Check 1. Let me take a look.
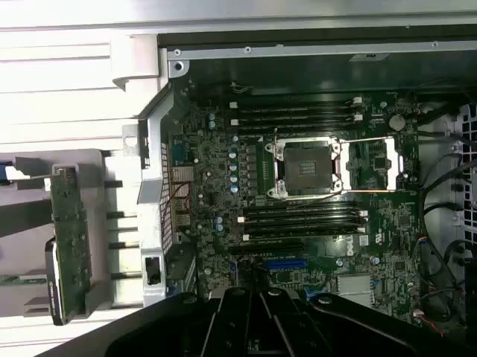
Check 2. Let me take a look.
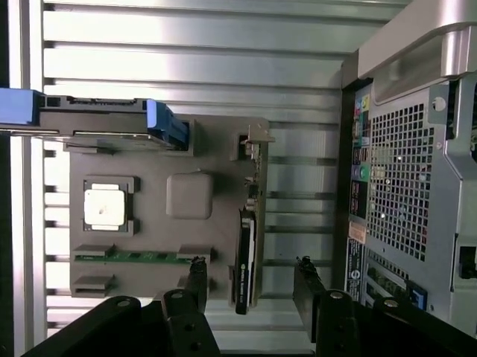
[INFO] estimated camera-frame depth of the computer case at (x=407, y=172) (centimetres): 22.1
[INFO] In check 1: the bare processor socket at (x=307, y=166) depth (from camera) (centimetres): 35.9
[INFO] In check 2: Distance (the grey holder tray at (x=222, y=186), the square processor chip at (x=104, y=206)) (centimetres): 12.7
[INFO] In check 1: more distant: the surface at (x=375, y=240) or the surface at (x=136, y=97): surface at (x=375, y=240)
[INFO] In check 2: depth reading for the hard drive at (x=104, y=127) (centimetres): 17.3
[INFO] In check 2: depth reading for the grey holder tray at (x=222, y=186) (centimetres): 32.9
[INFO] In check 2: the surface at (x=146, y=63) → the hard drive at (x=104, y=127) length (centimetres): 18.2
